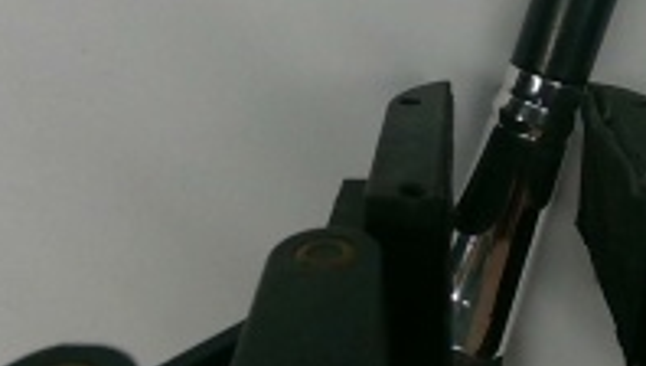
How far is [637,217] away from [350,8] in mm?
52

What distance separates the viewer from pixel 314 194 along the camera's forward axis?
0.113m

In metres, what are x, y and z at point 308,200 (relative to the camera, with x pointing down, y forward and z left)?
(0.003, 0.114, 0.002)

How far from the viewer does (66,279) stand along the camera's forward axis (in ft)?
0.420

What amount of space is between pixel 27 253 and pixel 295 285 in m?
0.077

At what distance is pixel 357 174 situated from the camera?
11.1 cm

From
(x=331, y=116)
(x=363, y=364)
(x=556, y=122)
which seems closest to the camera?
(x=363, y=364)

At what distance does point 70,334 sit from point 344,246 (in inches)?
3.10

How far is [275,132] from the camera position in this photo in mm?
111

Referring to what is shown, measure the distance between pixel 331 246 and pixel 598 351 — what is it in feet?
0.215

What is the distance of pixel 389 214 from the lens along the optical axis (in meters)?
0.071

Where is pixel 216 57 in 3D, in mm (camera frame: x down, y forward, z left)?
(-19, 109, 15)

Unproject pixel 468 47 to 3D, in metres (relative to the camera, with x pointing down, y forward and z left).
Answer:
(-0.020, 0.100, -0.021)

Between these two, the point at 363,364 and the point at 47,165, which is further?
the point at 47,165

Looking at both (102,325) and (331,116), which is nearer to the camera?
(331,116)

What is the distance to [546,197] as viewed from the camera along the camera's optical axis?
0.286ft

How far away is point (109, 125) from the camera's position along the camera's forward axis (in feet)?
0.382

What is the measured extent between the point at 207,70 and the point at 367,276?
0.056m

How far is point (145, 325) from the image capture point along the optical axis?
12.8 cm

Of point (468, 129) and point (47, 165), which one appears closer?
point (468, 129)

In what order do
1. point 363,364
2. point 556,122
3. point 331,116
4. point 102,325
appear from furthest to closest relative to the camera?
point 102,325
point 331,116
point 556,122
point 363,364

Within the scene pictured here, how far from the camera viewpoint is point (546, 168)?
0.279 ft
